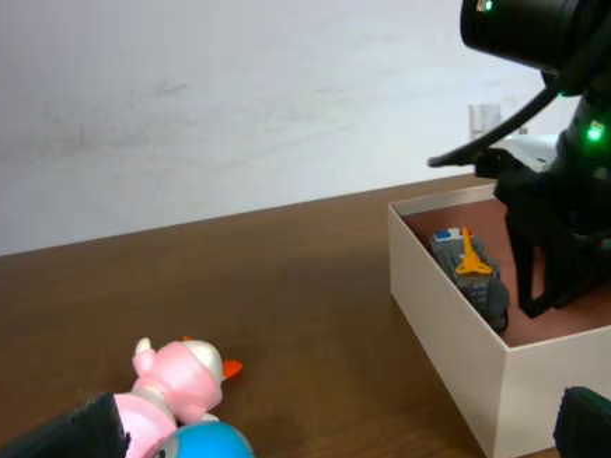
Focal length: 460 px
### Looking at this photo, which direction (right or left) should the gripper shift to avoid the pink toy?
right

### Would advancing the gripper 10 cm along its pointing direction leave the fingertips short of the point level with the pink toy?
yes

